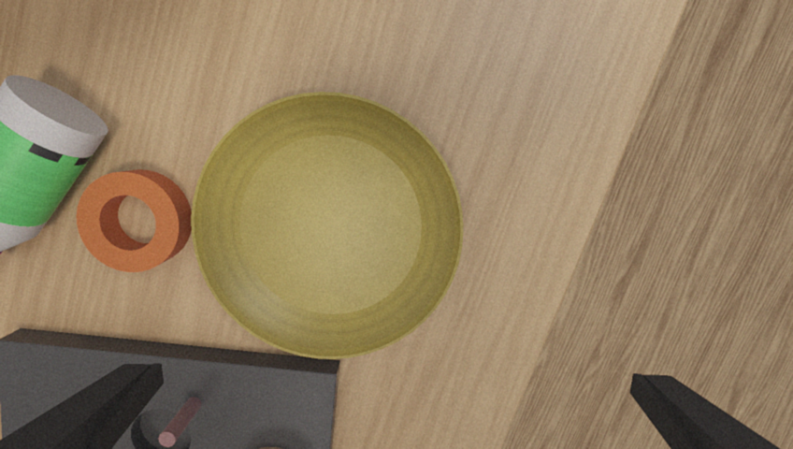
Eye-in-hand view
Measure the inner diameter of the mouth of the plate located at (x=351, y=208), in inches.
6.0 in
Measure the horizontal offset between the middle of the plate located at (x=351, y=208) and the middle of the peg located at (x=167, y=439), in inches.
5.3 in
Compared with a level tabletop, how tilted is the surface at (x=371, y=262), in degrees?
0°
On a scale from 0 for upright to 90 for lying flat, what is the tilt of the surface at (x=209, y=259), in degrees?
52°
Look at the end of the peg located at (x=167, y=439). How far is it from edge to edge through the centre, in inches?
0.4 in
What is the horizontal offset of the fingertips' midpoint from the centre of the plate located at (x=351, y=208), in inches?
1.6 in
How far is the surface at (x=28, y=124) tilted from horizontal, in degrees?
14°
